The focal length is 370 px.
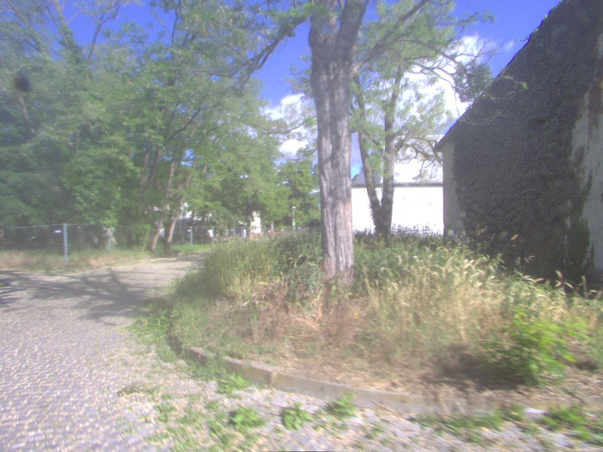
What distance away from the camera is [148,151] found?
21221 millimetres

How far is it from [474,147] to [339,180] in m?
7.66

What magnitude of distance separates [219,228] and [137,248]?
12.3m

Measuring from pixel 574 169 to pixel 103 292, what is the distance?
1106 cm

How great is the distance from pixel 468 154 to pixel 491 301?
717cm

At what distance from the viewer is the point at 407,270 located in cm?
487

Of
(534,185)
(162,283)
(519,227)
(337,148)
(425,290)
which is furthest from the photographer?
(162,283)

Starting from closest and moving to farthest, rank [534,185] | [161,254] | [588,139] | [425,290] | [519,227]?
[425,290]
[588,139]
[534,185]
[519,227]
[161,254]

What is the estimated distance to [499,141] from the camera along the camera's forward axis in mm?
9696

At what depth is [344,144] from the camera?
501 centimetres

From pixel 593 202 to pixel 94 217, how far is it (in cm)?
2113

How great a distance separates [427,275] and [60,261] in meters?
18.0

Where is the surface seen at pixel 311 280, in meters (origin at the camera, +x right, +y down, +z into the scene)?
(0.12, 0.68, 4.78)

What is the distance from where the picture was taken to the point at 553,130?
7.20 m

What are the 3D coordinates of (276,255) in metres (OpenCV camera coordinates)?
(-0.56, 0.63, 8.08)

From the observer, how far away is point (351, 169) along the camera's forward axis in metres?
5.09

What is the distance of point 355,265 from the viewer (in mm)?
5517

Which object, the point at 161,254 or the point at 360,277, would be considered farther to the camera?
the point at 161,254

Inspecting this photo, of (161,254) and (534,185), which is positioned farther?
(161,254)

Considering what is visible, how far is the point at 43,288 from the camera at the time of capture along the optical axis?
10.6m

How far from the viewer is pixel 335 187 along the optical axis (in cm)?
509

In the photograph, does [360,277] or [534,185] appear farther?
[534,185]

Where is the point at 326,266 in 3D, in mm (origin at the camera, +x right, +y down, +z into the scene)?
(356, 557, 5246)
